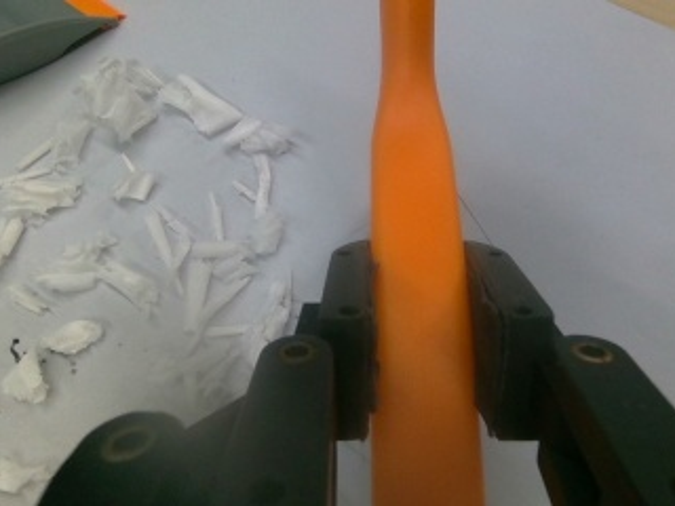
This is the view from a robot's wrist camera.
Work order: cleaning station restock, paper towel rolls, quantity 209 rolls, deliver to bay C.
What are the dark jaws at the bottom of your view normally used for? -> They are used for gripping and holding objects.
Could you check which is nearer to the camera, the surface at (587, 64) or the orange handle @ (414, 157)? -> The orange handle @ (414, 157).
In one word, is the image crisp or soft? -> Soft
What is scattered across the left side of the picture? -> Small, crumpled white scraps that look like torn paper or tissue.
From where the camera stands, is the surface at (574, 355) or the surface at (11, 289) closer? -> The surface at (574, 355).
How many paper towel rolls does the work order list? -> 209 rolls
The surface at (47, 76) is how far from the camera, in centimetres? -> Approximately 24.7 centimeters.
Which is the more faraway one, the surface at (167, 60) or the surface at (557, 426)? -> The surface at (167, 60).
